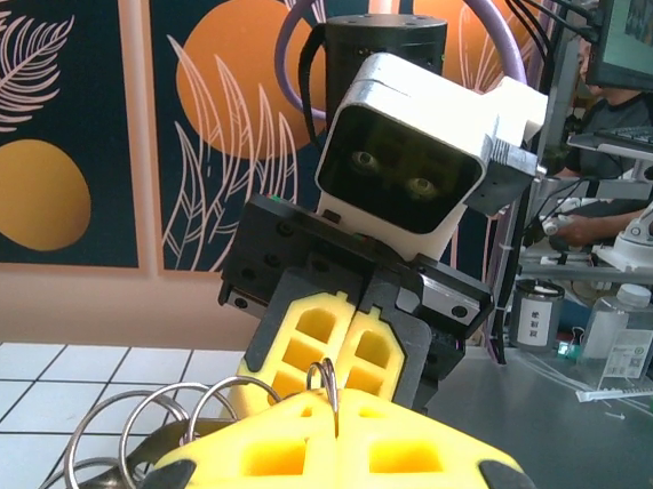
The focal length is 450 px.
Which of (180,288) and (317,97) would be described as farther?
(180,288)

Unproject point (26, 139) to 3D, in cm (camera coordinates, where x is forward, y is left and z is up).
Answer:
(68.2, 45.6, 15.9)

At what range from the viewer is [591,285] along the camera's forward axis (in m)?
1.165

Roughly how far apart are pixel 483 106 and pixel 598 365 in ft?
2.452

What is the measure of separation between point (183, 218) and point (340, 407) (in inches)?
27.52

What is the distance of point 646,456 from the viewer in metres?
0.574

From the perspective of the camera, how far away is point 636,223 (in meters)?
1.193

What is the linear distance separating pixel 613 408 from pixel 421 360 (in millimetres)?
678

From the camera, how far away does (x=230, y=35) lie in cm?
64.3

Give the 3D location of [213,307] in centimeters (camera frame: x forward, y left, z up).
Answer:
(78.3, 19.6, -11.0)

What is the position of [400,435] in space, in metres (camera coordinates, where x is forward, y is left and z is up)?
(0.071, -0.012, -0.030)

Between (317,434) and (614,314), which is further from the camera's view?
(614,314)

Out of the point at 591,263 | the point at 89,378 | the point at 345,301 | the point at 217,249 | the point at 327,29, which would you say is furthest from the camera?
the point at 591,263

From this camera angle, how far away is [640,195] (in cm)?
74.4

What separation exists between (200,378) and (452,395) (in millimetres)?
373

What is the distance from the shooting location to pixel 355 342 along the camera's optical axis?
143 mm

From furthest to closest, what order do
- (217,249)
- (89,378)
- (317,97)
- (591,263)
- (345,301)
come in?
1. (591,263)
2. (217,249)
3. (89,378)
4. (317,97)
5. (345,301)

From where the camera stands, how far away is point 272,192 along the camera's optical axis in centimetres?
71.9

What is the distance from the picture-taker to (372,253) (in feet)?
0.536

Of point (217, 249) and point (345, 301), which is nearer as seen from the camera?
point (345, 301)

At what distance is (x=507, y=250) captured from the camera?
73.9cm

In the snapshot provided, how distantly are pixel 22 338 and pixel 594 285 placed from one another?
1.282 metres

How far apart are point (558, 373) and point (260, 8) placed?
0.725 m
